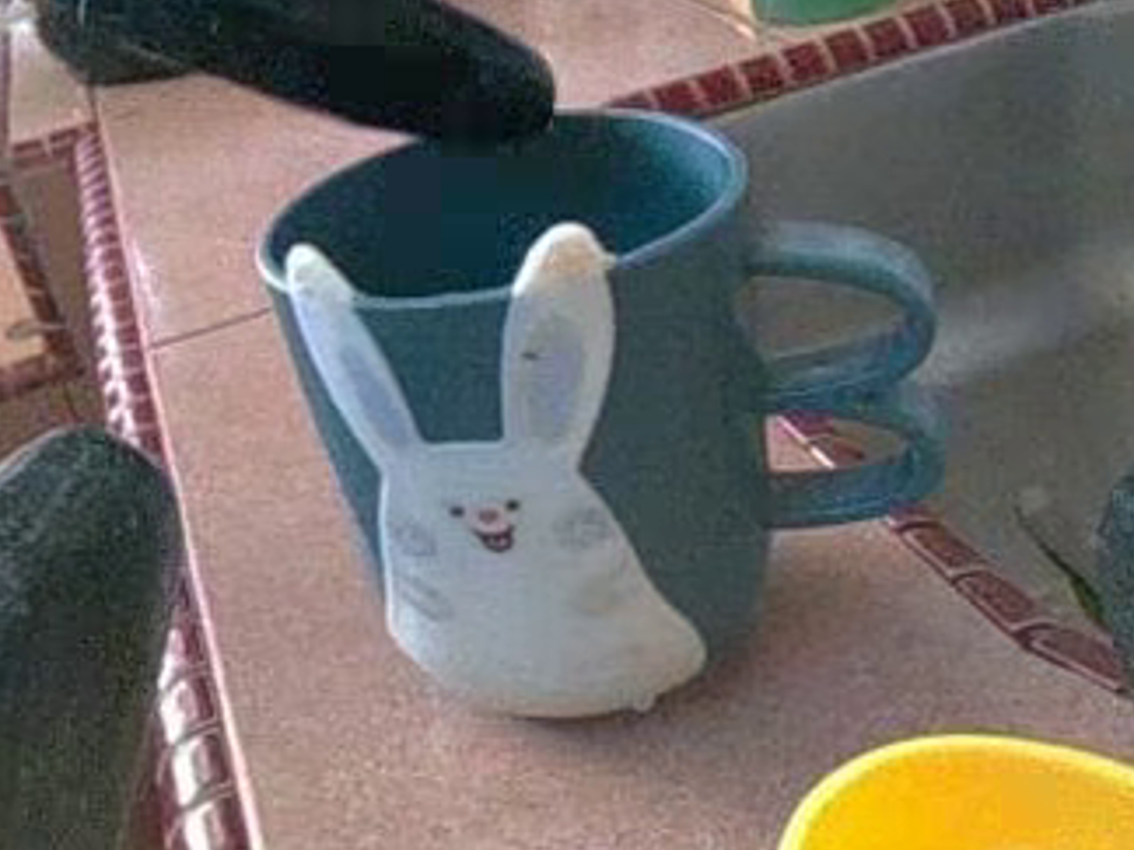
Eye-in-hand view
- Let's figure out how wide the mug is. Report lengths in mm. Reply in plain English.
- The width across the mug works out to 100 millimeters.
